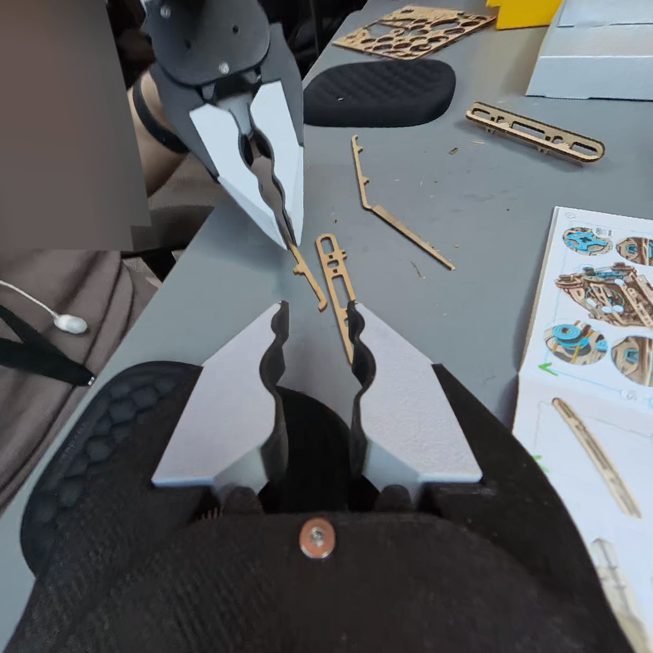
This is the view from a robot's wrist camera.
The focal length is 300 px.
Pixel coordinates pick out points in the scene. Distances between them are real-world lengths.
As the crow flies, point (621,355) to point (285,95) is 253 mm.
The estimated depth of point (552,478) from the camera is 140 mm.
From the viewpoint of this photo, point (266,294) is 240 mm away.
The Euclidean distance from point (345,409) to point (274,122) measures 192 mm.
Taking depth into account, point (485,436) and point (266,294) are 196 mm apart.
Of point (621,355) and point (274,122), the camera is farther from point (274,122).
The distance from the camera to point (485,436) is 72 mm.
